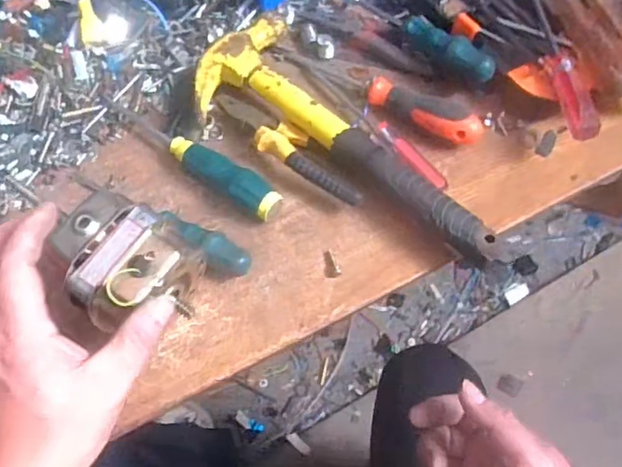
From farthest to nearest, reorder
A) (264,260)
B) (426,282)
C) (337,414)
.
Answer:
(426,282) → (337,414) → (264,260)

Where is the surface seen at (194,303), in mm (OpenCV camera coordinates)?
(-90, 54, 423)

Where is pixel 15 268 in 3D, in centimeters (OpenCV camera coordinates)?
(-15.9, 1.9, 29.0)

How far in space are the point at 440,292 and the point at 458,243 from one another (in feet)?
2.70

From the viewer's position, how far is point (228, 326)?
1.368ft

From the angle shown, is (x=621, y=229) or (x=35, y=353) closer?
(x=35, y=353)

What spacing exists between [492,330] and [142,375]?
860 mm

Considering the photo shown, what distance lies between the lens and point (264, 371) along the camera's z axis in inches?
43.96

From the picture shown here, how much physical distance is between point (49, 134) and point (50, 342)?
0.27 m

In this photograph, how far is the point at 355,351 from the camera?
1.13 metres

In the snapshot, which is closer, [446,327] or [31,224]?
[31,224]

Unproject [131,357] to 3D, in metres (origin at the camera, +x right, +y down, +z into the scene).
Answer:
(-0.099, 0.068, 0.302)

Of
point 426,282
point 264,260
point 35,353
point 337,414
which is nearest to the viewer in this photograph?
point 35,353

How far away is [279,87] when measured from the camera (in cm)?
46.3

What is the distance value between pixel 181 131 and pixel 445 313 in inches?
33.19

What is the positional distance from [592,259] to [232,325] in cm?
105.9

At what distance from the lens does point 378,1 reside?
1.832 feet

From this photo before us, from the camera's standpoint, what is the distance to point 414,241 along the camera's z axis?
1.479 ft

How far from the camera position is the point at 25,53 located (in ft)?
1.70

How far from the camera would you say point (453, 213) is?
41.2 centimetres

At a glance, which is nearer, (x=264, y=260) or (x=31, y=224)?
(x=31, y=224)

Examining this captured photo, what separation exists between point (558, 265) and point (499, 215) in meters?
0.87

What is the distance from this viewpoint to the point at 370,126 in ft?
1.61
